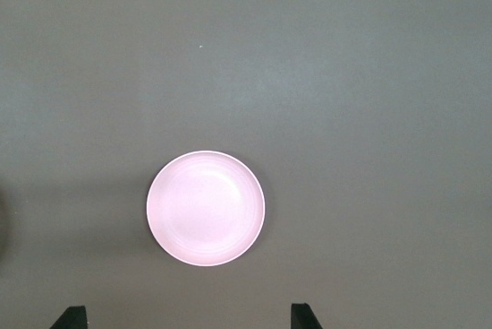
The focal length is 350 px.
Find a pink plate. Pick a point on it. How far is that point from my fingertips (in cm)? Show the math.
Where the fingertips would meet: at (189, 311), depth ≈ 16.4 cm
Pink plate: at (205, 201), depth ≈ 59.0 cm
Ahead = object depth - fingertip depth = 59.0 - 16.4 = 42.6 cm
Right of the fingertips ≈ -0.1 cm
Down from the fingertips ≈ -3.3 cm
Straight-line distance = sqrt(ahead^2 + right^2 + down^2) = sqrt(42.6^2 + (-0.1)^2 + (-3.3)^2) = 42.7 cm
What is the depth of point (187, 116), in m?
0.577
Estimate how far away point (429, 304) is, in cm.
62.7
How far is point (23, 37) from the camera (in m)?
0.559
